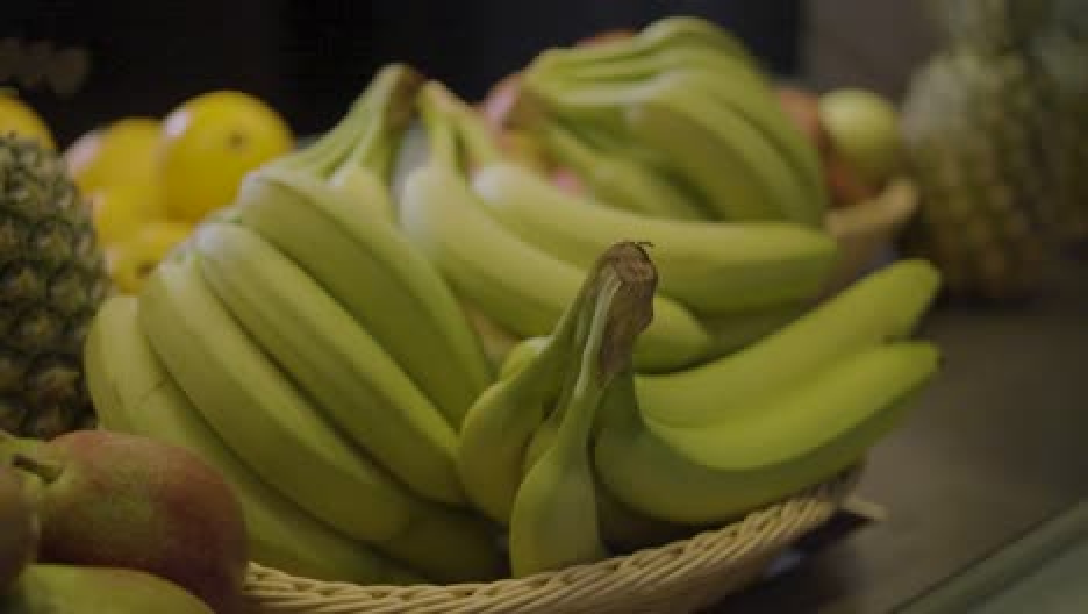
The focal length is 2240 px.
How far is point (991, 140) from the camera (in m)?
1.447
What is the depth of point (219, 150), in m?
1.249
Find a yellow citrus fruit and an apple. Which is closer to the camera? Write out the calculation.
Yellow citrus fruit: at (217, 150), depth ≈ 124.9 cm
Apple: at (863, 133), depth ≈ 148.1 cm
Depths: 124.9 < 148.1
Closer: yellow citrus fruit
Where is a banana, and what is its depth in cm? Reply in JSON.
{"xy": [298, 436], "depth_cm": 100.4}
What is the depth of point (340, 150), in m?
1.147
